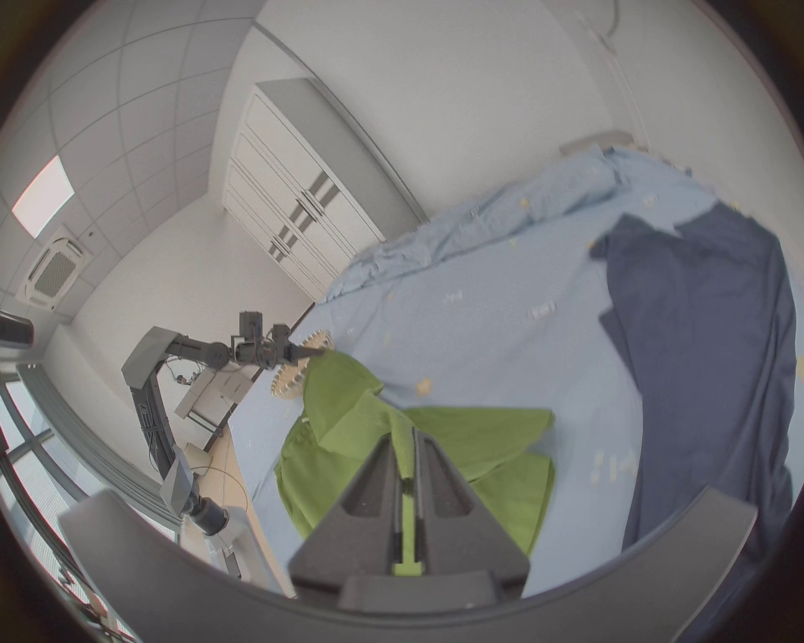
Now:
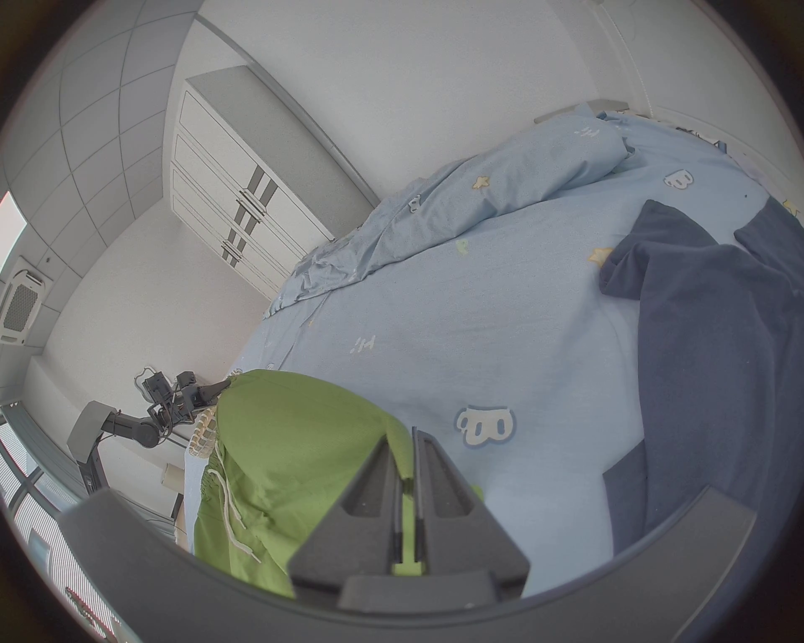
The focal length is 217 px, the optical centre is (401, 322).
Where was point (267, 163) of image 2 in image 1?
[332, 169]
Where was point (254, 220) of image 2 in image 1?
[310, 219]
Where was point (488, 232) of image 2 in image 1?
[529, 233]
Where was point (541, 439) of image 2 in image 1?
[568, 310]
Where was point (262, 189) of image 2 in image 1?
[324, 192]
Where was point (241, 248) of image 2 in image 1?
[291, 244]
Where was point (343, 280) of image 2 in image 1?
[416, 266]
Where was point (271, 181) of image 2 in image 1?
[334, 186]
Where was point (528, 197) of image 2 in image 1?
[554, 212]
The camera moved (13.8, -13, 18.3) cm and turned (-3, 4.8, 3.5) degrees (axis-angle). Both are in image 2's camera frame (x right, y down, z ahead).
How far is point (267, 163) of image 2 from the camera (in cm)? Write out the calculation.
Same point in image 1: (332, 169)
Lens distortion: too large to triangulate
Depth by eye ≈ 91.6 cm
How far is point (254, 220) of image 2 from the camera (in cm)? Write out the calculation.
Same point in image 1: (310, 219)
Lens distortion: too large to triangulate
Depth by eye ≈ 128.3 cm
